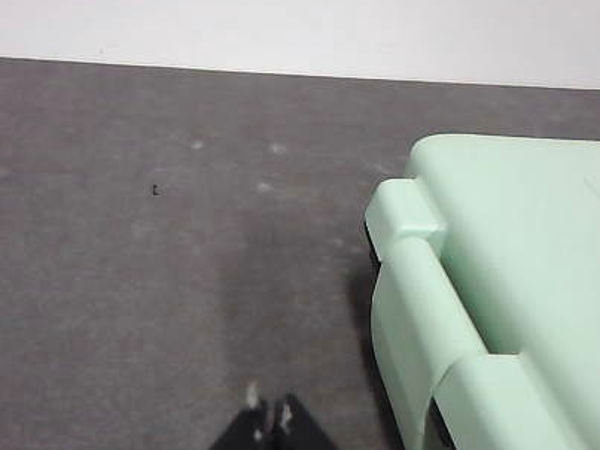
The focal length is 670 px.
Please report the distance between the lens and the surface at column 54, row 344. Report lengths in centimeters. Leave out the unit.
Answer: 30.6
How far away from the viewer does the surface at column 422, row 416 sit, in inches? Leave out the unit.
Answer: 9.3
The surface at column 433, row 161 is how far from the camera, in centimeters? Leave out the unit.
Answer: 31.9
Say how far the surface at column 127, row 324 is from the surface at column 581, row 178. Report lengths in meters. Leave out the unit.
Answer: 0.224
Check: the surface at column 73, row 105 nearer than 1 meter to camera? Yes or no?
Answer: Yes.
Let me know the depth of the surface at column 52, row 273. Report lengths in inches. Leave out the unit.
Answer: 13.9
